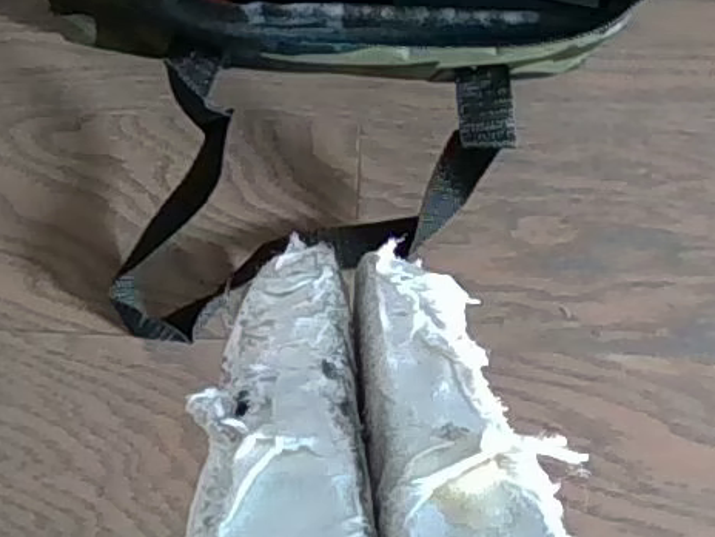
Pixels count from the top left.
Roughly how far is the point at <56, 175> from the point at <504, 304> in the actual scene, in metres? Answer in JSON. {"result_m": 0.273}
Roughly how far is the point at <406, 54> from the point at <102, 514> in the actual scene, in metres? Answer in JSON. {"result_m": 0.320}
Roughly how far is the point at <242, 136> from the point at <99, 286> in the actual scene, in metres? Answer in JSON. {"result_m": 0.121}
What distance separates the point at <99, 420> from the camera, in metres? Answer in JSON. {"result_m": 0.573}
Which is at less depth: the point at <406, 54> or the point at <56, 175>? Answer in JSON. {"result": "point at <406, 54>"}
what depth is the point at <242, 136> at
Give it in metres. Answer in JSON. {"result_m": 0.580}
